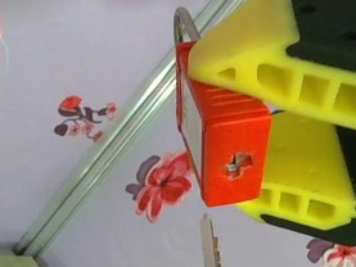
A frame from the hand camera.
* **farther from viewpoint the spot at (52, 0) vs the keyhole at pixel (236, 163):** spot at (52, 0)
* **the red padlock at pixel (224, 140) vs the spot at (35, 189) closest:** red padlock at pixel (224, 140)
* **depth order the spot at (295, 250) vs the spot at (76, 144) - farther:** spot at (76, 144)
